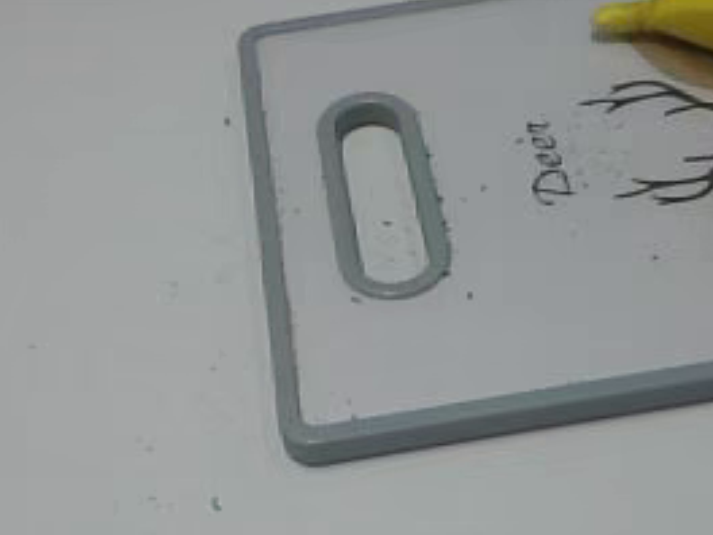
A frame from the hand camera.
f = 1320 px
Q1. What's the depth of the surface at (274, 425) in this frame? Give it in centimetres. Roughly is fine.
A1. Somewhere near 44 centimetres.

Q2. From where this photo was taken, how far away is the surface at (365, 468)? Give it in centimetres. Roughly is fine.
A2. Maybe 42 centimetres.

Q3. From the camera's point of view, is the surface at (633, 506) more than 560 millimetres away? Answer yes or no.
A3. No.

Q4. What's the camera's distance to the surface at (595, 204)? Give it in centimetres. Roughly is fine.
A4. 48 centimetres, roughly.

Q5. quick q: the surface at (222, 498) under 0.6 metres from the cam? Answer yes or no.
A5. Yes.

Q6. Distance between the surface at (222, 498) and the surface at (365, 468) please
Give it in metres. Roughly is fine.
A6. Somewhere around 0.05 metres.

